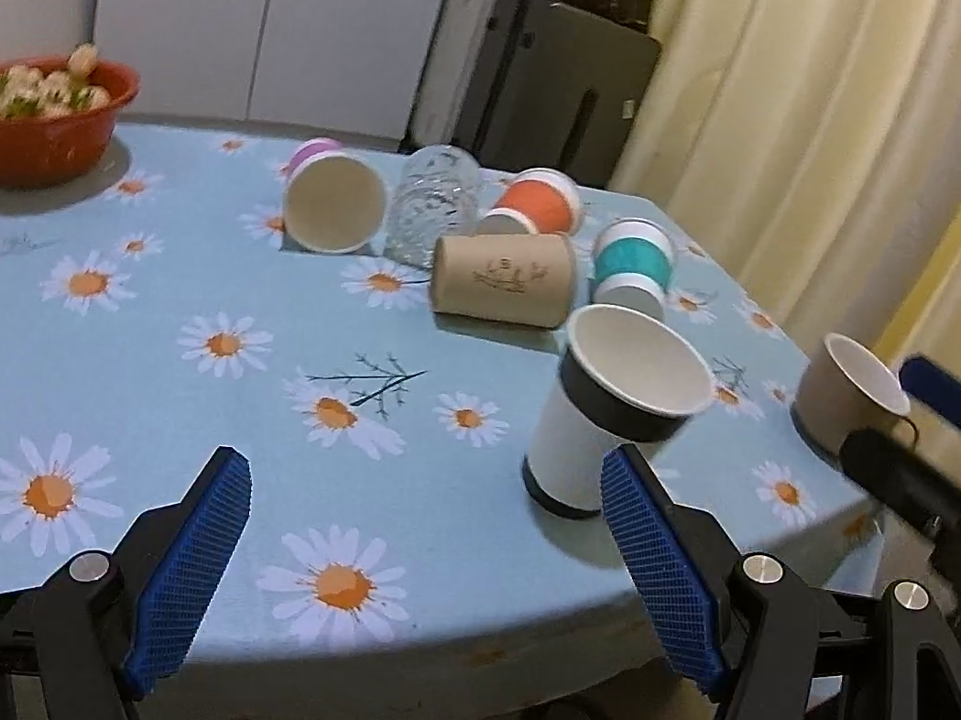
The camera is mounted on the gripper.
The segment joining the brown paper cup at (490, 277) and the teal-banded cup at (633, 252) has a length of 14cm.
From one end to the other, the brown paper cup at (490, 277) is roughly 10cm.
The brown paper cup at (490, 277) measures 6cm across.
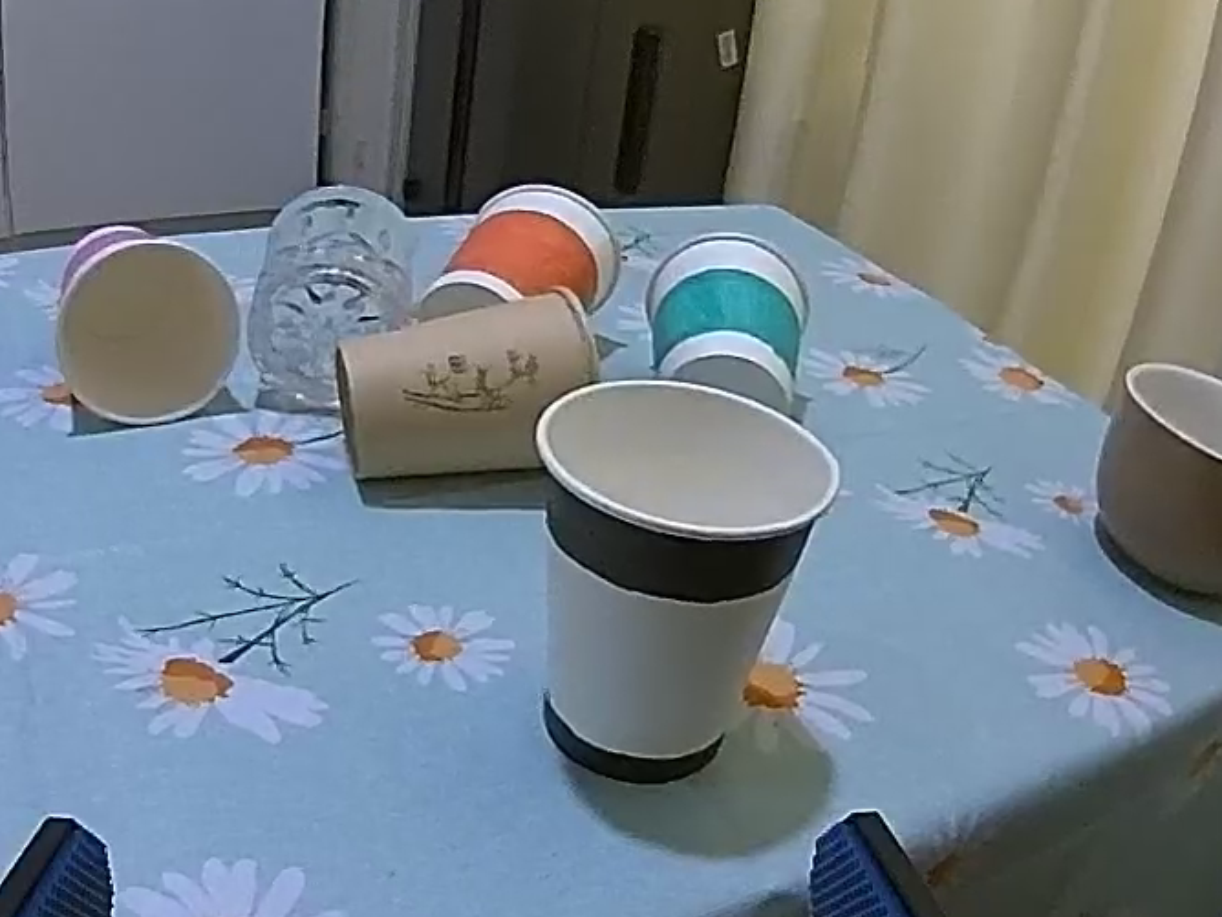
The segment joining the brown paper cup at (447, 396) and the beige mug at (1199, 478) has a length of 29cm.
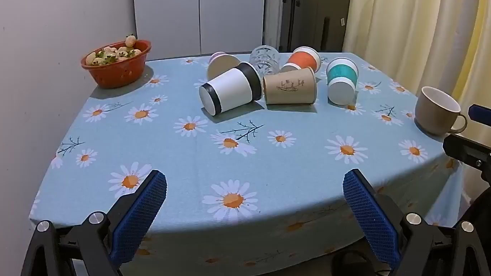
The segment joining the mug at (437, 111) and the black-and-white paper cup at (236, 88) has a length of 37cm.
